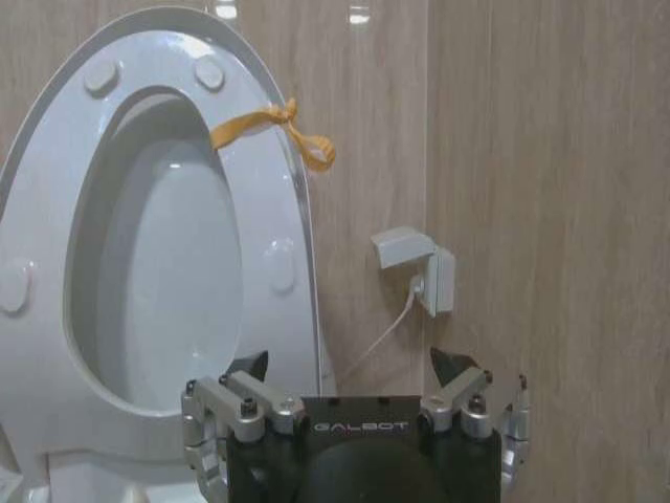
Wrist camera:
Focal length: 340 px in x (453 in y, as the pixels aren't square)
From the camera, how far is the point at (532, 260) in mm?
Approx. 461 millimetres
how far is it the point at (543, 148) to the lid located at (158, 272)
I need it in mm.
Approx. 528 millimetres
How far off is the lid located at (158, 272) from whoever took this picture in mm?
Approx. 459 millimetres
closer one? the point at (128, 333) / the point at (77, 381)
The point at (77, 381)
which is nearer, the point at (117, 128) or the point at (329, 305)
The point at (117, 128)
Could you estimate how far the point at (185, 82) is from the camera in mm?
Approx. 422 millimetres
